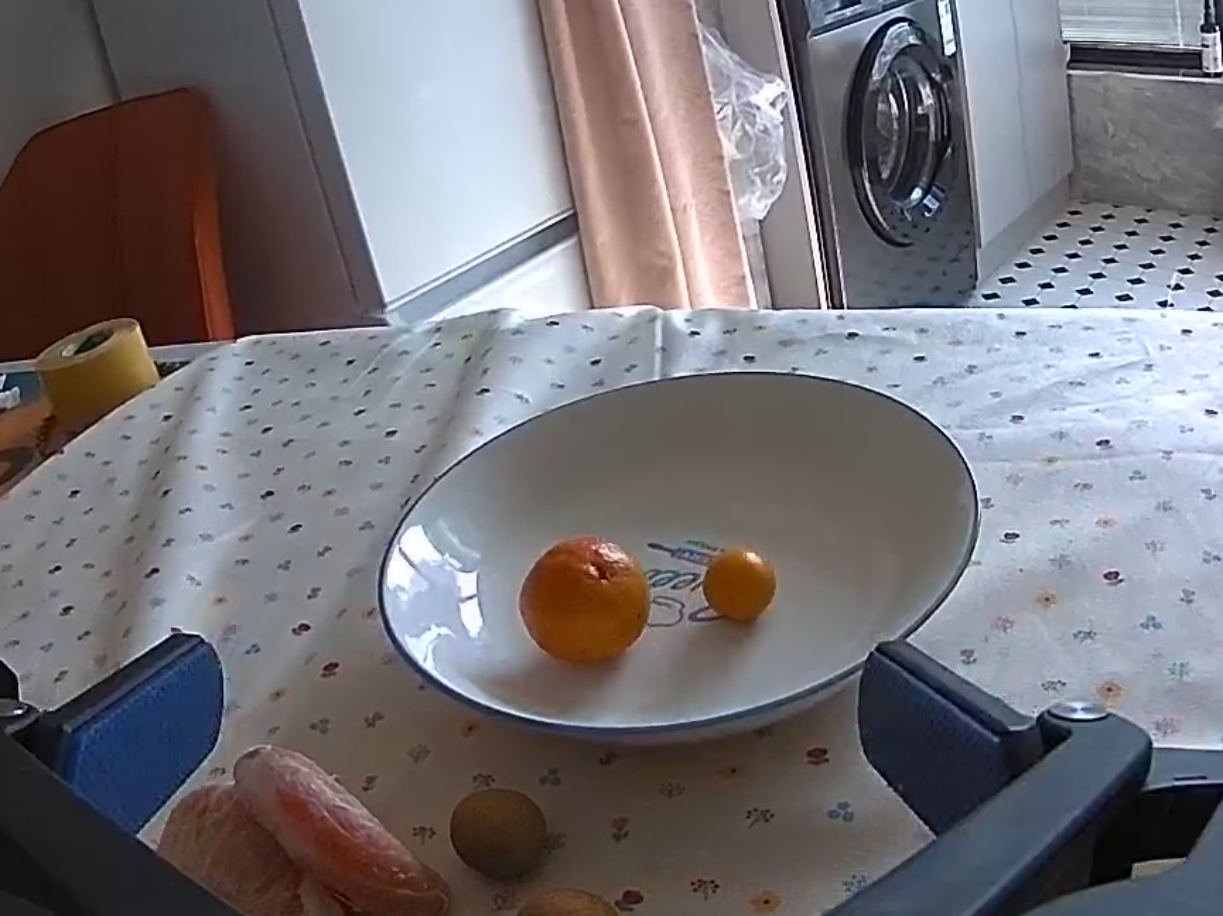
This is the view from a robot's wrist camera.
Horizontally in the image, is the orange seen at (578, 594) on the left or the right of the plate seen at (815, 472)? Left
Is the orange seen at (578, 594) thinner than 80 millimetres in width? Yes
